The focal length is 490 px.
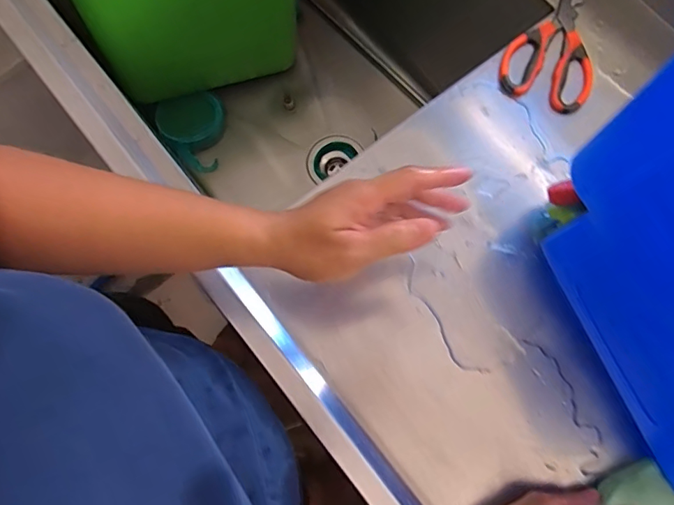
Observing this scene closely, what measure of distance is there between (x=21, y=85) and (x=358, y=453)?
3.045ft

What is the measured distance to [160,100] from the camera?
0.906 metres

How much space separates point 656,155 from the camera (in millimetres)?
271

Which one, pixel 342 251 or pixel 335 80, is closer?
pixel 342 251

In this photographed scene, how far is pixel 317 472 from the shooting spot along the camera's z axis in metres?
1.228

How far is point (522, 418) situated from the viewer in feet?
1.467

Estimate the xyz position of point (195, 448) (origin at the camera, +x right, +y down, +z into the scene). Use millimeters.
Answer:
(-68, 95, 245)

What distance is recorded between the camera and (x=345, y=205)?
33.0 centimetres

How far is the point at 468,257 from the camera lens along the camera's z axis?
1.590 feet

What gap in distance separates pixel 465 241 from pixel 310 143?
0.556 m

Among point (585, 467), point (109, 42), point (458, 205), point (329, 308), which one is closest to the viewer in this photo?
point (458, 205)

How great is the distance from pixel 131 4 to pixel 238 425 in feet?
2.064

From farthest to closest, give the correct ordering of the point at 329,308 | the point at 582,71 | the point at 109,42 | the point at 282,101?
the point at 282,101 > the point at 109,42 > the point at 329,308 > the point at 582,71

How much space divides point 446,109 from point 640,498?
0.412m

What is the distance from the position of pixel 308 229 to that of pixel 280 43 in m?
0.645

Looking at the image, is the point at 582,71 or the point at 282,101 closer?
the point at 582,71

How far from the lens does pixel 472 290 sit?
481 millimetres

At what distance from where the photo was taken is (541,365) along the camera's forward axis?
0.458 meters

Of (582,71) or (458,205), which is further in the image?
(582,71)

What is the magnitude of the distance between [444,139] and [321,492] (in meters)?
0.994

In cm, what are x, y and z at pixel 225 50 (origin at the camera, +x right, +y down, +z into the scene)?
(-18.4, -33.8, 82.3)

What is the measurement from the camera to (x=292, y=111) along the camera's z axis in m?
0.960

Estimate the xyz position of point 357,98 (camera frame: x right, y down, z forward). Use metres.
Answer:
(0.048, -0.347, 1.087)
